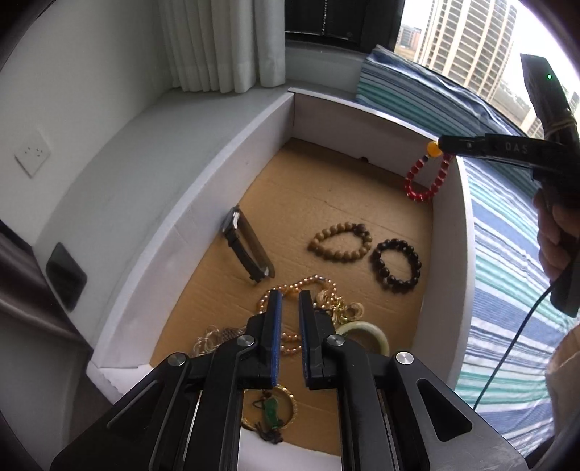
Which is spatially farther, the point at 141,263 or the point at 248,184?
the point at 248,184

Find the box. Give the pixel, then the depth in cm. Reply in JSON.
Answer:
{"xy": [203, 203], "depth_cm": 23.0}

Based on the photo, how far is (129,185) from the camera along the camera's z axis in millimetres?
347

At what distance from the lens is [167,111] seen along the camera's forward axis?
470 mm

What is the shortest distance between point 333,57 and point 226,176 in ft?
1.587

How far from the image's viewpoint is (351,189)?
0.337m

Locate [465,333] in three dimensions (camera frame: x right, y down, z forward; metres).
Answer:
(0.167, 0.089, 0.146)

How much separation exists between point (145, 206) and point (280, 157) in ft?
0.821

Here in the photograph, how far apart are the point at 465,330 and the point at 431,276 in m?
0.118

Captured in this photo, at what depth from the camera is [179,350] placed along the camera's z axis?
22.1 cm

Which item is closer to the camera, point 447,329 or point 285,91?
point 447,329

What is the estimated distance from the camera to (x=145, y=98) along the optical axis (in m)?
0.477

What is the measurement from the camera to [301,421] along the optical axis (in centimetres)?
18.8

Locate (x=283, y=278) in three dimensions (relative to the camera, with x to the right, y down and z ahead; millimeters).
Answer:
(-7, 48, 269)

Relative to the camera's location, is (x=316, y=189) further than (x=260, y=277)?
Yes

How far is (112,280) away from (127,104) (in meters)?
0.520

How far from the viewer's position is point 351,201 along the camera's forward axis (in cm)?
32.6

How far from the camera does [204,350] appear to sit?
0.215 m
